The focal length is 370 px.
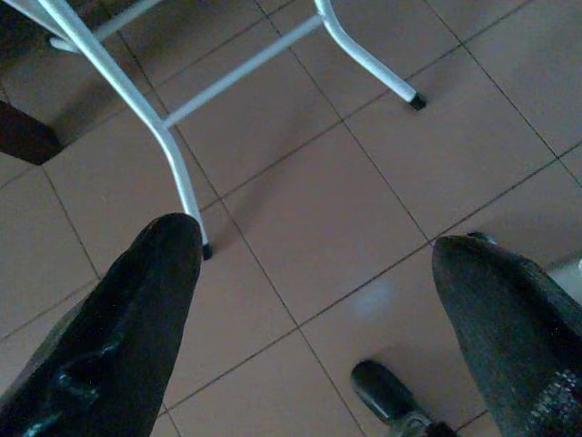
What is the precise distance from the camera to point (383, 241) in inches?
27.74

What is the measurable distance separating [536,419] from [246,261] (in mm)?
683

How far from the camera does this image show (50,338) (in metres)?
0.06

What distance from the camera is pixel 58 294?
76.5 centimetres

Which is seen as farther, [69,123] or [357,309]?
[69,123]

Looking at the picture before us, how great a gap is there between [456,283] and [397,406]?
64.6 cm

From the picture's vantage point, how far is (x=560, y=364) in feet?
0.19

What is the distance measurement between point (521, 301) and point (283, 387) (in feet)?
2.27

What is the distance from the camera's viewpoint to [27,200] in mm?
814

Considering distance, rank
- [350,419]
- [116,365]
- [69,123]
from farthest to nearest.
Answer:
[69,123]
[350,419]
[116,365]

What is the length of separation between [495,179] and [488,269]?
717mm

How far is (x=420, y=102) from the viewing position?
73.4 cm

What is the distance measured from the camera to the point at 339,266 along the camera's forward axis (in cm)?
70.7

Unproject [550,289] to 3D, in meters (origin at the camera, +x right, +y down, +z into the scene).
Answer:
(0.048, 0.014, 0.068)

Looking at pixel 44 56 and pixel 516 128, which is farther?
pixel 44 56

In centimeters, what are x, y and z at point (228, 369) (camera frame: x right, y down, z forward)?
(-12.3, 29.6, 70.4)

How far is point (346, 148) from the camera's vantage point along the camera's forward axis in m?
0.74

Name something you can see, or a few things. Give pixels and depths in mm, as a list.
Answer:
- white table legs (165, 137): 642 mm
